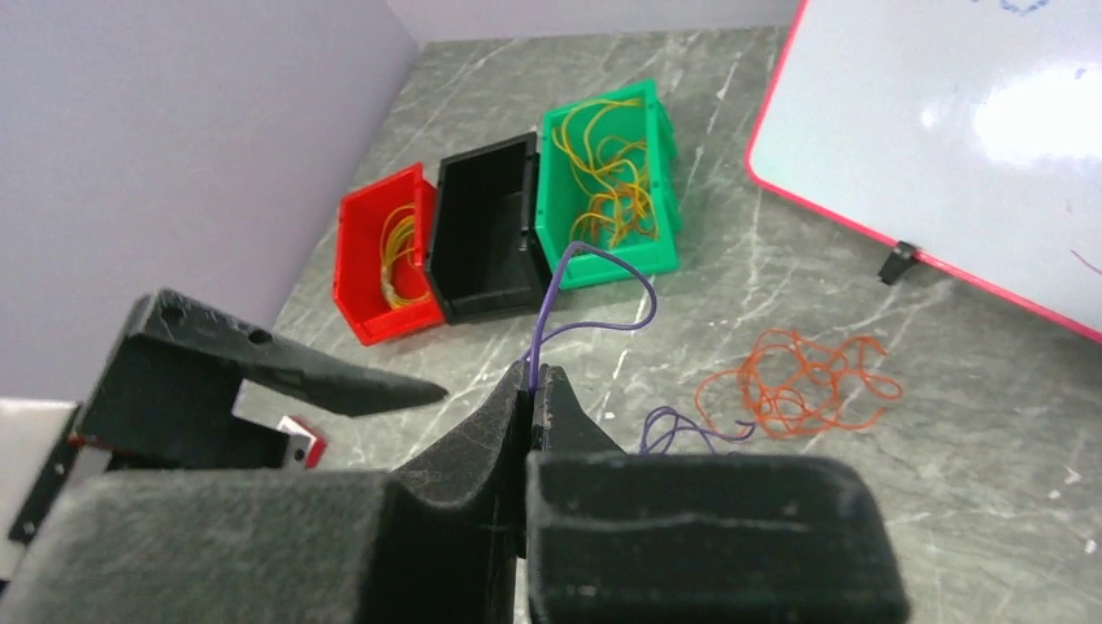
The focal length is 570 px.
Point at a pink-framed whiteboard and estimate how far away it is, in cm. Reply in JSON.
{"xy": [928, 135], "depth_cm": 40.5}
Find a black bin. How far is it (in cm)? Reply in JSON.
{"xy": [487, 269], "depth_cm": 63.6}
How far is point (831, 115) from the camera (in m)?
0.46
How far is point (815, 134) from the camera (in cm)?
47.0
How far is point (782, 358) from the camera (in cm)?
46.2
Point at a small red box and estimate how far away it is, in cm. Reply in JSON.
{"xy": [380, 324], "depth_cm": 61.8}
